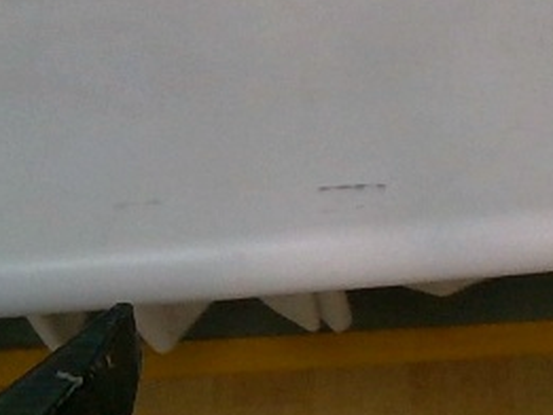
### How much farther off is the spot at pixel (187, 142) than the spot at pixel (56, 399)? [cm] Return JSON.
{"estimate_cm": 21}

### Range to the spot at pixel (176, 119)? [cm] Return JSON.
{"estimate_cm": 30}

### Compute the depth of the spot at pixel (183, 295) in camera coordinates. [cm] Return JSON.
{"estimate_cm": 27}

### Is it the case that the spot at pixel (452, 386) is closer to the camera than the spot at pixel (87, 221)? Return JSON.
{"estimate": false}

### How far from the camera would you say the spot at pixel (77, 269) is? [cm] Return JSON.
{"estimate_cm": 27}

